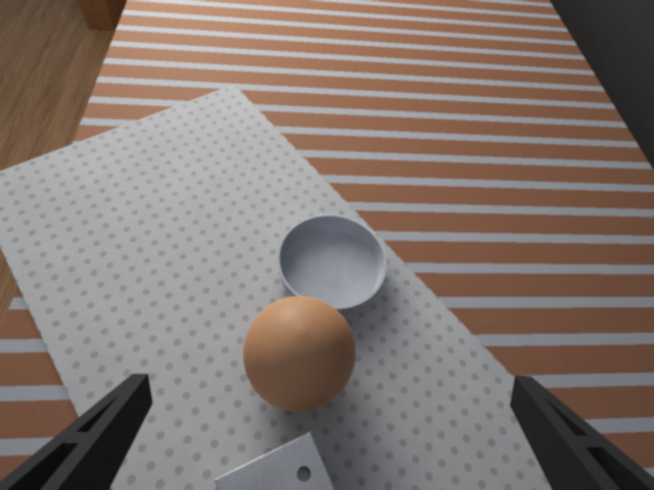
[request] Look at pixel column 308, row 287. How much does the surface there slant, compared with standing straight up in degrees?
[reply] around 90 deg
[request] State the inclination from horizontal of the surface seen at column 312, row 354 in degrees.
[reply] around 23 deg
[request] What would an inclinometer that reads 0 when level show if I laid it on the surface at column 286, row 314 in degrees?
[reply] around 25 deg
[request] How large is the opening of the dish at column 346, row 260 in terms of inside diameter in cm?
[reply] around 7.3 cm
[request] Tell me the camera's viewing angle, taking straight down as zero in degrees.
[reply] around 33 deg
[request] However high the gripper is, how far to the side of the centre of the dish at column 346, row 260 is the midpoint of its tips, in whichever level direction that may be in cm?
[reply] around 12.1 cm
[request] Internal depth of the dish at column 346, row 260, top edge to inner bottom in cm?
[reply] around 1.5 cm
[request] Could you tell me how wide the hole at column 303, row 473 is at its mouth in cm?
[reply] around 0.7 cm
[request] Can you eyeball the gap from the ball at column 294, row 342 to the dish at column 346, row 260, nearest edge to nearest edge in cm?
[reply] around 0.8 cm
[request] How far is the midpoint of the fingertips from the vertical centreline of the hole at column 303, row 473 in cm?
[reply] around 1.5 cm
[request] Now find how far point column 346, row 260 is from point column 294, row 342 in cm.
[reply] around 11.2 cm
